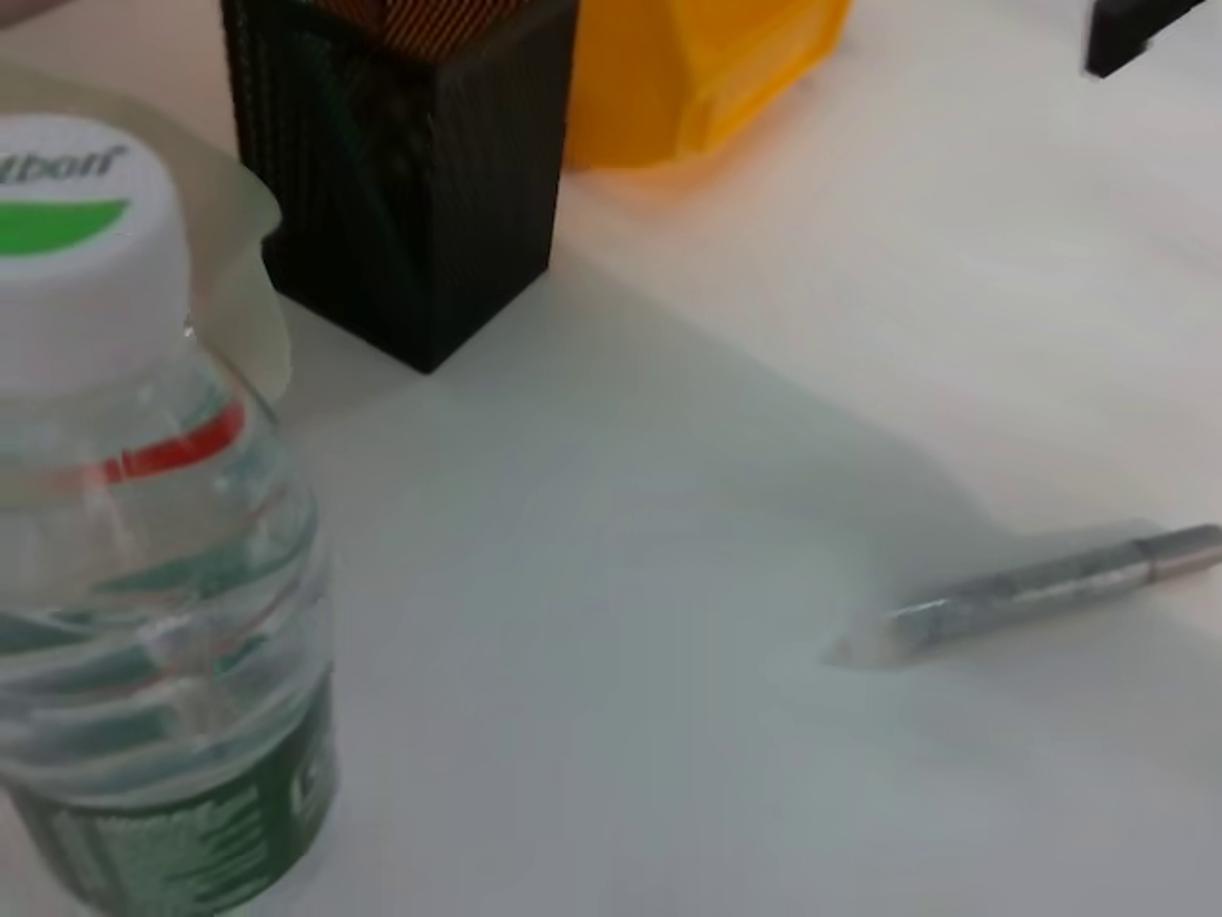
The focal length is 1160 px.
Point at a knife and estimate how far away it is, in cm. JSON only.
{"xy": [1041, 595], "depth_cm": 32.6}
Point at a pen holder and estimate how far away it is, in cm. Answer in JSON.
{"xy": [411, 155], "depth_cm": 30.1}
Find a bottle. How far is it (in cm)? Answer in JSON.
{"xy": [134, 575], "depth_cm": 15.5}
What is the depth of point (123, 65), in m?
0.43
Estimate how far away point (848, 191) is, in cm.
45.4
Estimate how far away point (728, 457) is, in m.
0.35
